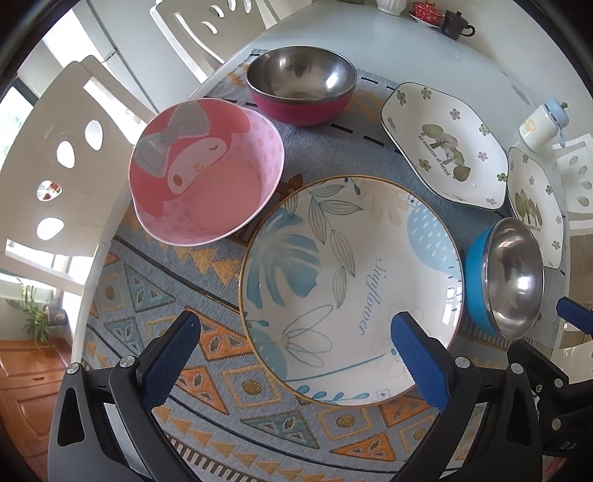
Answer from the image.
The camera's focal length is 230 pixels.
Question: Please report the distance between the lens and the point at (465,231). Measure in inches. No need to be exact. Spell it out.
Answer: eight inches

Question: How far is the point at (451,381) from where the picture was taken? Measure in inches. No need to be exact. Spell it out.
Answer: two inches

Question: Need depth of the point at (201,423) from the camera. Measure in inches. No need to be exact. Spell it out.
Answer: seven inches

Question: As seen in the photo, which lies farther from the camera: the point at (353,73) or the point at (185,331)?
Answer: the point at (353,73)

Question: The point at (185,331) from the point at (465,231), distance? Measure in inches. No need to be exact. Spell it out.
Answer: eleven inches

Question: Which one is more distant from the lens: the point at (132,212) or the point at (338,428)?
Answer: the point at (132,212)

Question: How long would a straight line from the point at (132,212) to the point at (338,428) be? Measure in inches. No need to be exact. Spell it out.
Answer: thirteen inches

